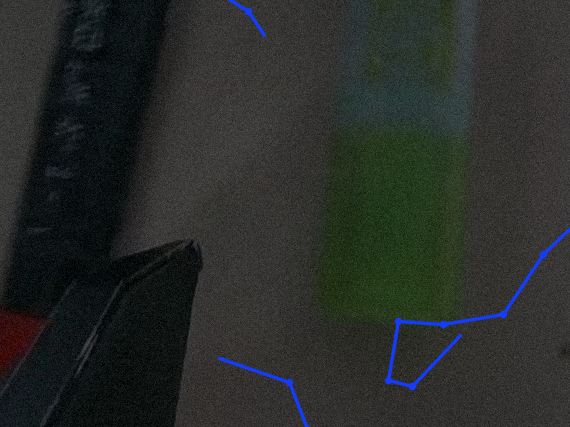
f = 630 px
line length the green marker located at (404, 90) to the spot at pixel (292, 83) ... 1 inch
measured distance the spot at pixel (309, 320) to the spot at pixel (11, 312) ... 2 inches
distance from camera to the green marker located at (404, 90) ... 4 inches
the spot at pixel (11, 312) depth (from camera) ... 5 inches
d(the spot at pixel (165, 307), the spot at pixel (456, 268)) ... 2 inches
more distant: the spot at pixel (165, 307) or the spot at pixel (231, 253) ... the spot at pixel (231, 253)
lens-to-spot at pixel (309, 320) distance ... 5 inches
